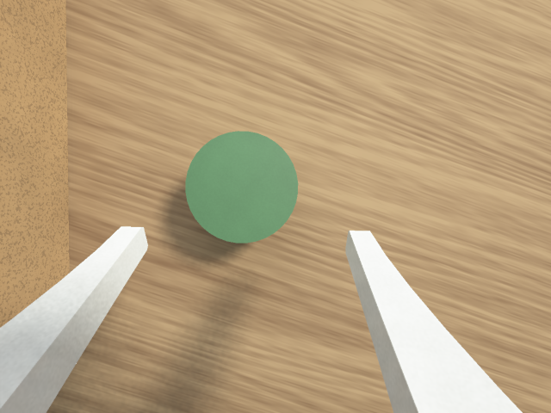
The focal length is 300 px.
**When you look at this photo, can you tell me which of the two, the spot at pixel column 133, row 319 or the cylinder at column 241, row 187, is positioned farther away from the camera that took it?**
spot at pixel column 133, row 319

**Given 320 millimeters, is the spot at pixel column 260, row 366 nearer the camera than that?**
yes

**From where this photo was taken, how far away is the spot at pixel column 304, row 248 in millimetres? Number only.**
181

